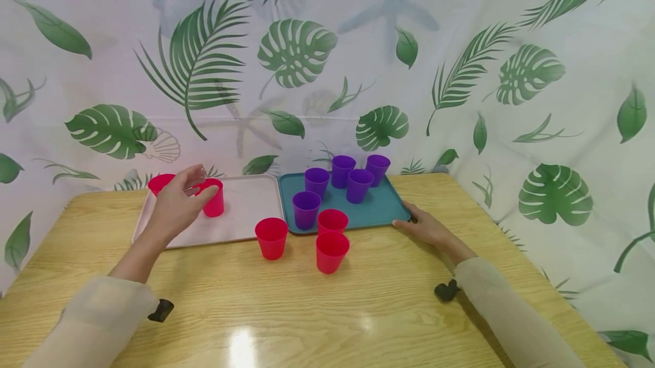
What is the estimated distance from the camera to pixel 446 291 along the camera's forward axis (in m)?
0.483

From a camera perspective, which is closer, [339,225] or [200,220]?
[339,225]

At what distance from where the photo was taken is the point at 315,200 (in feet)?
1.831

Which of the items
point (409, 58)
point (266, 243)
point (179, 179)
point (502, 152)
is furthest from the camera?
point (502, 152)

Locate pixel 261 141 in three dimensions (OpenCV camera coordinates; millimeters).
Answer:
(-136, -111, 629)

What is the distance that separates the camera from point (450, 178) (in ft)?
2.629

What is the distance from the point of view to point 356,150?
27.80 inches

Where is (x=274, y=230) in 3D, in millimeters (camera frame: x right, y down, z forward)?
(-82, 97, 490)

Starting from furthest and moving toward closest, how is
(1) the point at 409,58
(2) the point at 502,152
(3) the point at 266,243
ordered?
(2) the point at 502,152, (1) the point at 409,58, (3) the point at 266,243

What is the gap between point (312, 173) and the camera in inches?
24.10

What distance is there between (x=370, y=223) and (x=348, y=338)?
28.5 cm

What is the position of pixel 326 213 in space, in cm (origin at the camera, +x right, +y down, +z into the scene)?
(1.5, 6.7, 52.2)

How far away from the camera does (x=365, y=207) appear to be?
2.226 feet

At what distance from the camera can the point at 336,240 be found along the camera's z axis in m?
0.478

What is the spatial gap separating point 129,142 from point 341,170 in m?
0.476

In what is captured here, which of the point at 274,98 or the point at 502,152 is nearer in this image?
the point at 274,98

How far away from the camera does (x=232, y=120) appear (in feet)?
1.904

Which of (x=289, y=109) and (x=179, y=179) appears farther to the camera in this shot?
(x=289, y=109)

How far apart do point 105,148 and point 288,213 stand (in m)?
0.416

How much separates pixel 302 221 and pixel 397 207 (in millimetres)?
262

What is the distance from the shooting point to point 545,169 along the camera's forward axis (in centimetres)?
55.2

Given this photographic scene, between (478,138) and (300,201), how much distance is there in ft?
1.662

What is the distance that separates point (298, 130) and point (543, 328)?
1.900 feet
